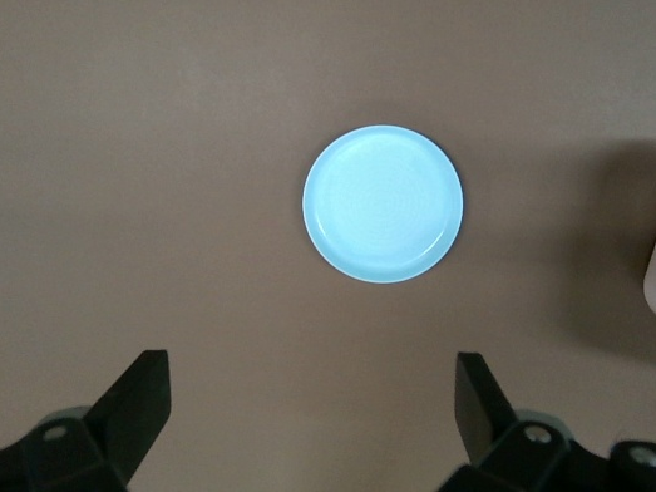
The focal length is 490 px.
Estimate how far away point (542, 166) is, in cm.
56.2
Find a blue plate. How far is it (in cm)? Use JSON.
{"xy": [381, 197], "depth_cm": 57.9}
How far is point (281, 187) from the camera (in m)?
0.595
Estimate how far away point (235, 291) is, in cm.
62.0
